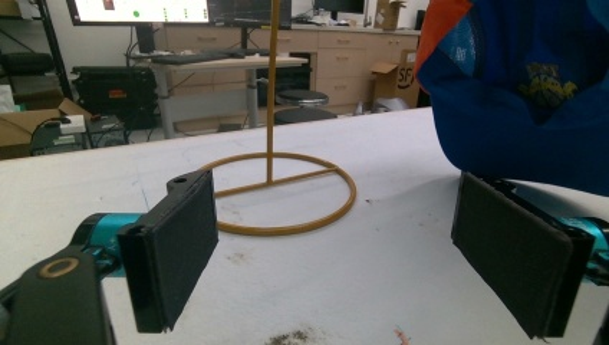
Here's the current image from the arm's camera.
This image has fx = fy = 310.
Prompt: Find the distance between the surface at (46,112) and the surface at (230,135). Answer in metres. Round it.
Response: 2.19

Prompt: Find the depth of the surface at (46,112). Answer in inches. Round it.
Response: 77

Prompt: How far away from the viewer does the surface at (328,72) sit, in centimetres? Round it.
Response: 301

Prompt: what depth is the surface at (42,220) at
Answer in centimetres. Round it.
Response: 24

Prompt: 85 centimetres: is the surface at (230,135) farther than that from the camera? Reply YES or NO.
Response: NO

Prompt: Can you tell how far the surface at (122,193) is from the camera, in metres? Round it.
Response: 0.28

